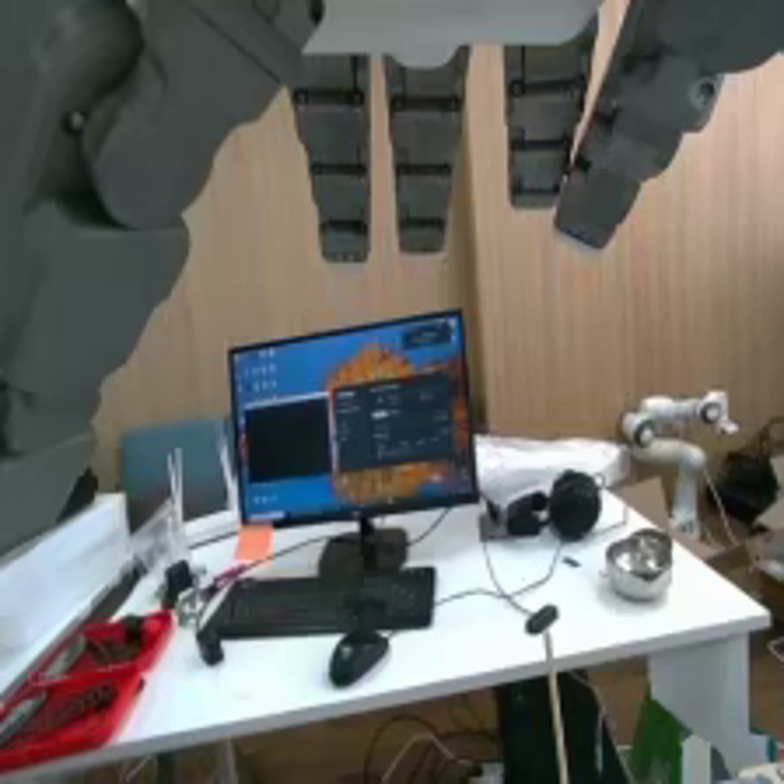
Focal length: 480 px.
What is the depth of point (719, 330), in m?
2.703
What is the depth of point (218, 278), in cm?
264.5
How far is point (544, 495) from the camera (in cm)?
113.5
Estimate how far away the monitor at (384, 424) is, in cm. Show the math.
True size ≈ 53.6 cm
Edges: (237, 439), (471, 416)
Size in the image = sqrt((471 - 237)^2 + (439 - 416)^2) = 235 px
Depth = focal length * true size / size in the image = 480 * 53.6 / 235 = 109.5 cm
